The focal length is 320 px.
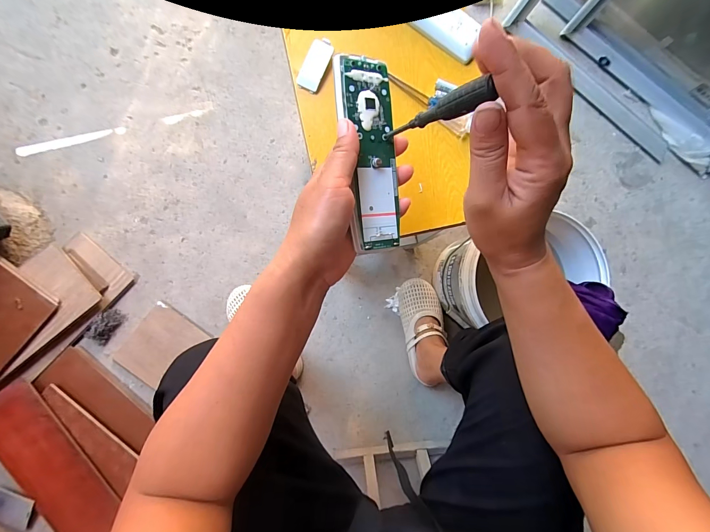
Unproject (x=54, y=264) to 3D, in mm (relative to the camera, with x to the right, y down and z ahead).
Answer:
(-679, -3, 728)

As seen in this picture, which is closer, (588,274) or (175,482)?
(175,482)

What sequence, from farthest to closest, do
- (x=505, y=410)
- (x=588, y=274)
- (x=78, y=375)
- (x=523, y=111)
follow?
(x=78, y=375) → (x=588, y=274) → (x=505, y=410) → (x=523, y=111)

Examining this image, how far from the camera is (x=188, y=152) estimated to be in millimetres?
799

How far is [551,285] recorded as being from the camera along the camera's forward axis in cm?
24.4

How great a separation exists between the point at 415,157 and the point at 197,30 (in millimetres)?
785

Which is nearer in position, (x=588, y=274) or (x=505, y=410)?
(x=505, y=410)

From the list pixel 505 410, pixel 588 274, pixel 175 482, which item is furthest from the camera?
pixel 588 274

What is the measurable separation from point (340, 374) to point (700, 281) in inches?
39.95

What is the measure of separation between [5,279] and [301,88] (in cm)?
79.9

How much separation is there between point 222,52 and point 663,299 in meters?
1.330

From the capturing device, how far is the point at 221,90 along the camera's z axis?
0.820m

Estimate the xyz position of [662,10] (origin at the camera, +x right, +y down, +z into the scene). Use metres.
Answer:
(1.061, -0.883, 1.112)

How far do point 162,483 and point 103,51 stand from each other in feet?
3.315

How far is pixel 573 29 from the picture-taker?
0.853 meters

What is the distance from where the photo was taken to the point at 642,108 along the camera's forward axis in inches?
34.53

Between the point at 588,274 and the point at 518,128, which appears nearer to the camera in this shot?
the point at 518,128

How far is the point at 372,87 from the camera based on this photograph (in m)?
0.263

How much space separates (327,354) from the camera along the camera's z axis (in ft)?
2.608

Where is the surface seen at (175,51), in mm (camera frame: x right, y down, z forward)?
(-449, -536, 806)

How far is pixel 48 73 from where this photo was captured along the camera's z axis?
2.550 ft

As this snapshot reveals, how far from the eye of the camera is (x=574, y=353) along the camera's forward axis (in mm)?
254

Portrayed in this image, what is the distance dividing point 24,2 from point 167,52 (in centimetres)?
35.1
